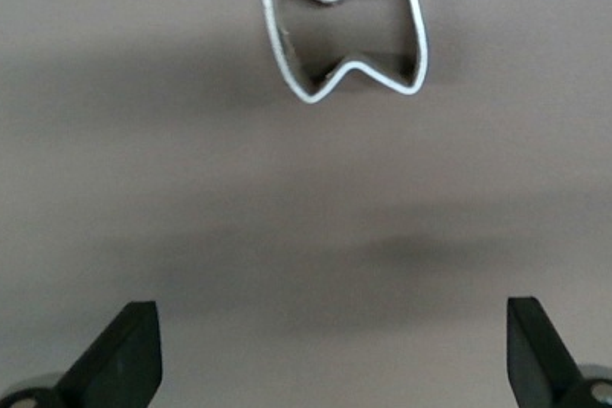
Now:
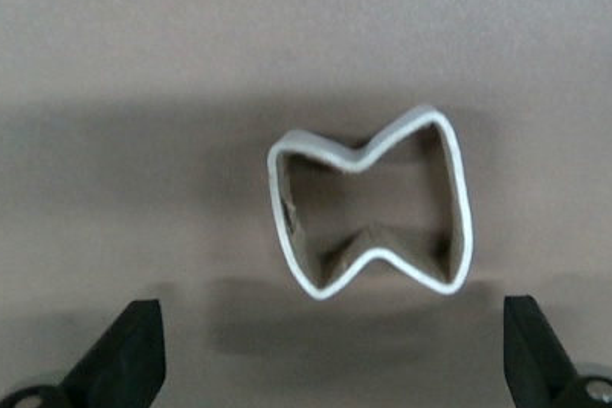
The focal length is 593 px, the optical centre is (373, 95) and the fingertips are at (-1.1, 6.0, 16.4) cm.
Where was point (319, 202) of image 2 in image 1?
[308, 35]
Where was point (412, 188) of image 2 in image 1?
[383, 21]
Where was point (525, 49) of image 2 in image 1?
out of view
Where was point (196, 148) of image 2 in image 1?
out of view
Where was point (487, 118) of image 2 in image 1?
out of view
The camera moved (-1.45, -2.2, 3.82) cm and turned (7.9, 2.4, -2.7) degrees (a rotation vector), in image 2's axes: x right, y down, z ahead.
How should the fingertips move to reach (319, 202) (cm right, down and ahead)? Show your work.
Same point in image 1: (308, 35)
Lens distortion: small
With the camera's turn undone = (308, 35) rotated by (-7.9, -2.4, 2.7) degrees = (284, 113)
Shift in y = 113 - 202 = -89 px
Pixels from centre = 113 - 95 = 18 px
Depth = (focal length · move down - pixels from centre · move ahead) / shift = (593 · (-2.2) - 18 · 3.82) / (-89) = (-1304.6 - 68.76) / (-89) = -1373.36 / (-89) = 15.4 cm
Right of the camera = (x - centre x) · depth / focal length = (319 - 373) · 15.4 / 593 = -1.4 cm
Down from the camera = (y - centre y) · depth / focal length = (202 - 95) · 15.4 / 593 = 2.8 cm
Offset = (right, down, depth) - fingertips = (-1.4, 2.8, 15.4) - (-1.1, 6.0, 16.4) = (-0.3, -3.2, -1.0) cm
Between the fingers? no
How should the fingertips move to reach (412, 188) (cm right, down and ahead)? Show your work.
Same point in image 1: (383, 21)
Lens distortion: small
With the camera's turn undone = (383, 21) rotated by (-7.9, -2.4, 2.7) degrees = (360, 103)
Shift in y = 103 - 188 = -85 px
Pixels from centre = 103 - 95 = 8 px
Depth = (focal length · move down - pixels from centre · move ahead) / shift = (593 · (-2.2) - 8 · 3.82) / (-85) = (-1304.6 - 30.56) / (-85) = -1335.16 / (-85) = 15.7 cm
Right of the camera = (x - centre x) · depth / focal length = (412 - 373) · 15.7 / 593 = 1.0 cm
Down from the camera = (y - centre y) · depth / focal length = (188 - 95) · 15.7 / 593 = 2.5 cm
Offset = (right, down, depth) - fingertips = (1.0, 2.5, 15.7) - (-1.1, 6.0, 16.4) = (2.1, -3.5, -0.7) cm
Between the fingers? no
